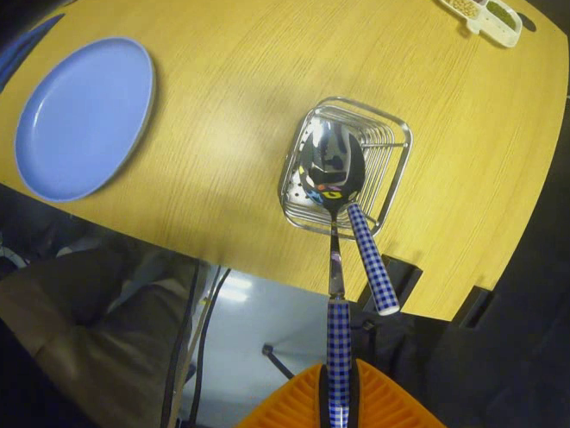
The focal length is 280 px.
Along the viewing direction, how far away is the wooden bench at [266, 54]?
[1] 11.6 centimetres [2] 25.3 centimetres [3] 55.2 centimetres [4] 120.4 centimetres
[2] 25.3 centimetres
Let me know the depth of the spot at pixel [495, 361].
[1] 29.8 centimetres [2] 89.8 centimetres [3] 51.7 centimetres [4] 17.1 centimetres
[3] 51.7 centimetres
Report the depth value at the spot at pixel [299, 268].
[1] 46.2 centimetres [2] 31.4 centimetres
[2] 31.4 centimetres
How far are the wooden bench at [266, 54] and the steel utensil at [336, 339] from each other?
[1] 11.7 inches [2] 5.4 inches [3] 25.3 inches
[1] 11.7 inches
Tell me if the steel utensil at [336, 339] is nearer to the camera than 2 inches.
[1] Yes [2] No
[2] No
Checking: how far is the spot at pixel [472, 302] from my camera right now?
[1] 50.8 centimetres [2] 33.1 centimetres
[2] 33.1 centimetres
